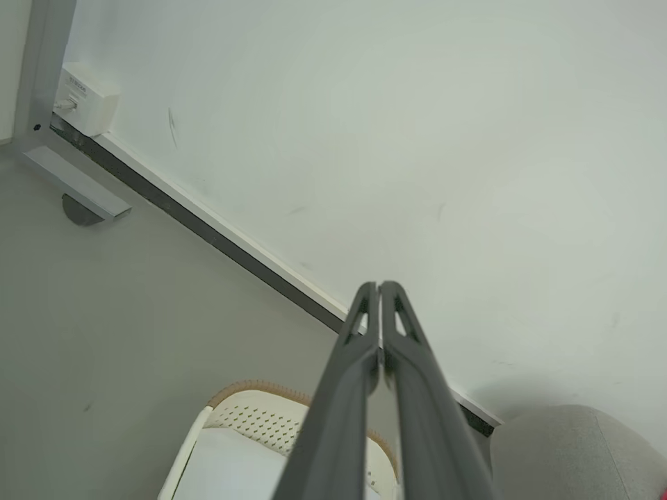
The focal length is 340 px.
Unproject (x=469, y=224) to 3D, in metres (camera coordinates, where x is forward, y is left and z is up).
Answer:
(0.593, -0.246, 0.046)

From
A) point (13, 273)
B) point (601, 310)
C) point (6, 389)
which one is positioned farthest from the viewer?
point (601, 310)

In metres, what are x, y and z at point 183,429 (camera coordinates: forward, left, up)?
(0.489, 0.213, -0.256)

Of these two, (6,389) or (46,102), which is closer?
(6,389)

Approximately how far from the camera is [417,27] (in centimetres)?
47.9

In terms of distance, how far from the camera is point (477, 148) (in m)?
0.531

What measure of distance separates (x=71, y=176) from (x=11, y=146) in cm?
8.8

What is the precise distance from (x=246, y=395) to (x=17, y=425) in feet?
0.847

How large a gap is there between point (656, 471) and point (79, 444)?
2.824 ft

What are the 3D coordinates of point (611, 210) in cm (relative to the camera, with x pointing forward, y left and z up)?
(51.5, -46.4, 6.9)

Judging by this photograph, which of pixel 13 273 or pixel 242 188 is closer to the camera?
pixel 13 273

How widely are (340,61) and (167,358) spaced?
1.744ft

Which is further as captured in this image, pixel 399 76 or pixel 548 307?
pixel 548 307

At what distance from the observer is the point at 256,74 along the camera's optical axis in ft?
1.866

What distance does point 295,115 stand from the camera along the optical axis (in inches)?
22.94

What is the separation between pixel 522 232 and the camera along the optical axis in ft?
1.881

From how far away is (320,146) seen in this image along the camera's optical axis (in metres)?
0.598

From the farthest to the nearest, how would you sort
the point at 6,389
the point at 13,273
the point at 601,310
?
the point at 601,310, the point at 13,273, the point at 6,389

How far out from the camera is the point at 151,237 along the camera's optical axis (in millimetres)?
681

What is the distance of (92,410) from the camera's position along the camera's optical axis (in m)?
0.447

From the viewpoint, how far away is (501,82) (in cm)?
48.0

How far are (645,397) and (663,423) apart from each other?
0.371 feet

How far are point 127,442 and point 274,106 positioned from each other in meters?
0.535
